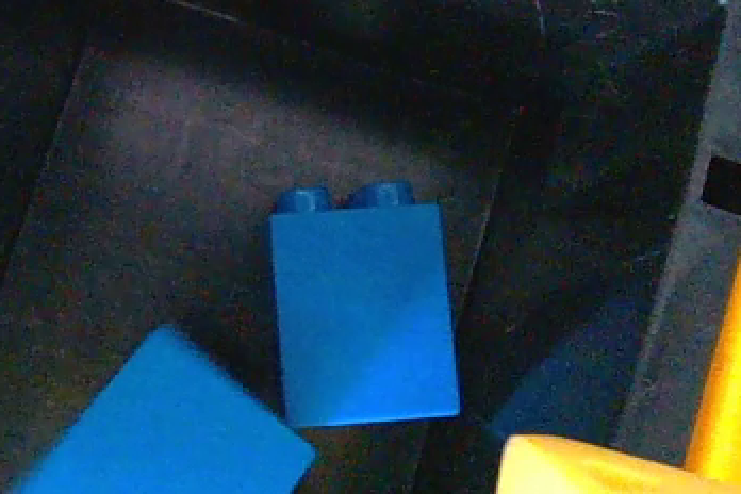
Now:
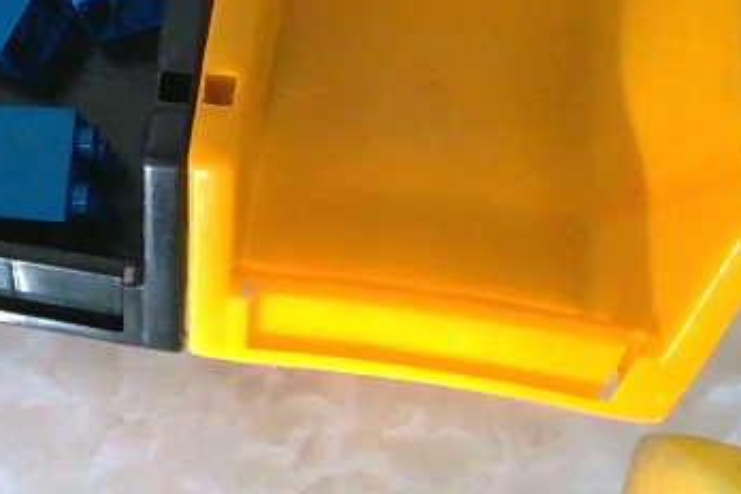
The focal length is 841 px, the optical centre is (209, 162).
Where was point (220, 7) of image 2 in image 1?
out of view
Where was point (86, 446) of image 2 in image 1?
out of view
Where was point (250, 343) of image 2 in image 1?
out of view
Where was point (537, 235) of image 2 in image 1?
out of view
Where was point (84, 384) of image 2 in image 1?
out of view
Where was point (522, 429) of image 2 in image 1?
out of view
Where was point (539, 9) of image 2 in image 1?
out of view
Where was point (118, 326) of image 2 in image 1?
out of view
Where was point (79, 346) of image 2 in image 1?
out of view
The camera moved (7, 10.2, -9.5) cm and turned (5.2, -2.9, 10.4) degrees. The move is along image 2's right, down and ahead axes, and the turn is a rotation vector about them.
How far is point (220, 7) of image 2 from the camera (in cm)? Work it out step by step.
Match in image 1: out of view, so can't triangulate
Estimated depth ≈ 18.5 cm
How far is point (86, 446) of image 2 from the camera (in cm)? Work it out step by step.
Match in image 1: out of view, so can't triangulate
Estimated depth ≈ 24.4 cm
